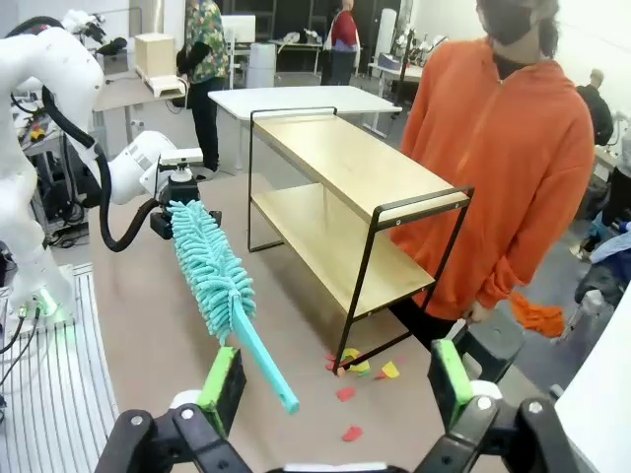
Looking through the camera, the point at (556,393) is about 153.2 centimeters away.
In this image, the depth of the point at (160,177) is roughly 64.1 centimeters.
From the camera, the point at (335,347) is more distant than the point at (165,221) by 10.4 centimeters.
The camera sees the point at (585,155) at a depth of 51.4 centimeters.
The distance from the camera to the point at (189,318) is 70.3 centimeters.
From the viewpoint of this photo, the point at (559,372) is 167.4 centimeters away.
